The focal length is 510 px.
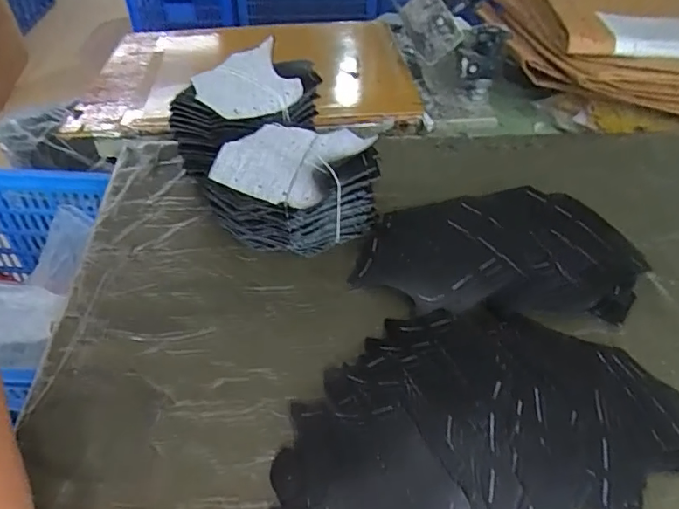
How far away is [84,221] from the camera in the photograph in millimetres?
939

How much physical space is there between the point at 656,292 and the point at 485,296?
0.176 metres

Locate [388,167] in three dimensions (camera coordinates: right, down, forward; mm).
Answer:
(57, -101, 594)

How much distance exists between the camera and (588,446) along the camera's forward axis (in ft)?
1.098

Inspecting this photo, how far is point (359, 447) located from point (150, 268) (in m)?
0.258

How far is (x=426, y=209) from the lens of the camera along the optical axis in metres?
0.487

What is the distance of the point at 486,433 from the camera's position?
33.3 centimetres

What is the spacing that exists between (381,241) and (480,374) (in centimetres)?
17.0

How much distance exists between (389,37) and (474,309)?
610 millimetres

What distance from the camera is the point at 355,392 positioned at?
365 mm

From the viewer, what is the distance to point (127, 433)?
1.179 feet

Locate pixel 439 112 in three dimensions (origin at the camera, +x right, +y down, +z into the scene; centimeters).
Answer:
(13.8, -19.7, 70.9)

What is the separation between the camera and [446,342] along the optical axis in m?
0.386

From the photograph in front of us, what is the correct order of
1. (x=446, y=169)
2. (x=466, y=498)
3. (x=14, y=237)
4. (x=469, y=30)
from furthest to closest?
(x=14, y=237) → (x=469, y=30) → (x=446, y=169) → (x=466, y=498)

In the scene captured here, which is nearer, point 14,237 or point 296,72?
point 296,72

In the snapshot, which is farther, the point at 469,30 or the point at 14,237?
the point at 14,237

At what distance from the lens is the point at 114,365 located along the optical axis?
1.307ft

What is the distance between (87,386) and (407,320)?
0.252 metres

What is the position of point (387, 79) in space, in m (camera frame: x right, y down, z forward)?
(0.075, -0.272, 0.794)

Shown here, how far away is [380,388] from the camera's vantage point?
1.178 ft

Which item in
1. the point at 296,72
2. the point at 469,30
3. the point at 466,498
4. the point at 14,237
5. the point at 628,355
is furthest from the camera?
the point at 14,237

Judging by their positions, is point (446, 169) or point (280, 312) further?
point (446, 169)

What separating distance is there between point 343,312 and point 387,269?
2.25 inches
